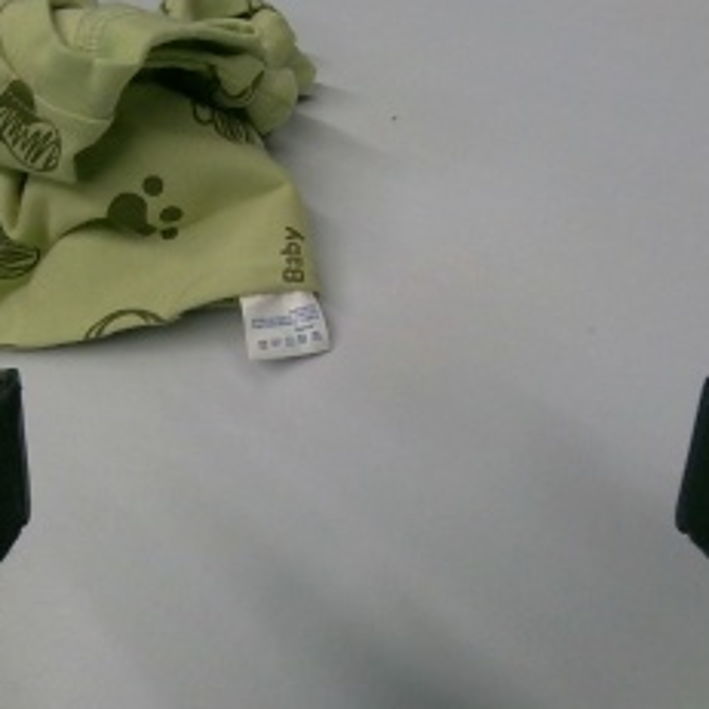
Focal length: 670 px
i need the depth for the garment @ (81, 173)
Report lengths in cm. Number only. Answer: 21.4
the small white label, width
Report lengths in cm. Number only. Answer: 2.5
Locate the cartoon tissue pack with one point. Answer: no cartoon tissue pack in this image
